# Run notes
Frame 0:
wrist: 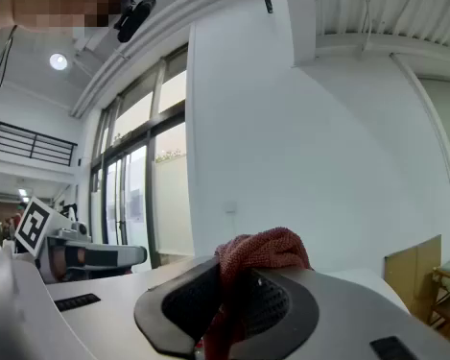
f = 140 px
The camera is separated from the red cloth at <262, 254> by 0.08 m.
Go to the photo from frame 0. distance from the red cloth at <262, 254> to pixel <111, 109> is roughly 5.17 m
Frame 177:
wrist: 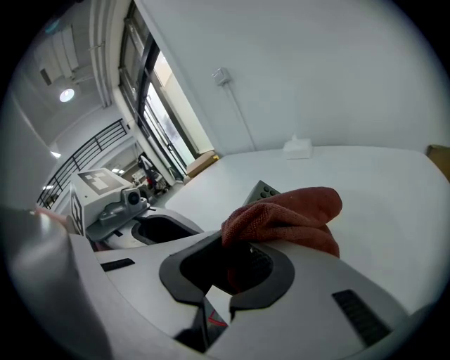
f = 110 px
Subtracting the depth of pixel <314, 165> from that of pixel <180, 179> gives 2.94 m.
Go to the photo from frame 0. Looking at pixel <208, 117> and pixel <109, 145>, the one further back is pixel <109, 145>.
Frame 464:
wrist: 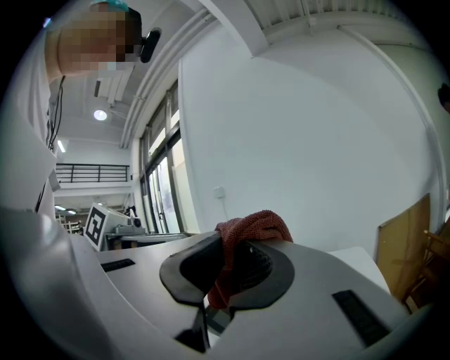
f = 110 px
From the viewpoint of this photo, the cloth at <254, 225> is 0.08 m away.
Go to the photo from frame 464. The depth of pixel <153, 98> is 2.54 m.
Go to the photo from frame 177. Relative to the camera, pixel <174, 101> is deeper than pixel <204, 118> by 0.56 m.
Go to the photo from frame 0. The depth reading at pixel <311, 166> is 0.89 m.
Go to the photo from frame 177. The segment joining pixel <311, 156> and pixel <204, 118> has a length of 0.75 m.
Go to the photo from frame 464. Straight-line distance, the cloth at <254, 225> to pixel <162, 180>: 2.74 m.
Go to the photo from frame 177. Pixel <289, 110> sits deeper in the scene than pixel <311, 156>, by 0.08 m.
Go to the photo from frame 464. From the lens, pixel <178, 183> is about 1.91 m away.
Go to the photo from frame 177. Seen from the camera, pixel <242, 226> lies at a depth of 0.08 m.
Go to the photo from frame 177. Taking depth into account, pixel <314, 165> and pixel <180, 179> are 3.48 m apart.
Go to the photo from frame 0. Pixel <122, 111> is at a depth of 3.06 m.
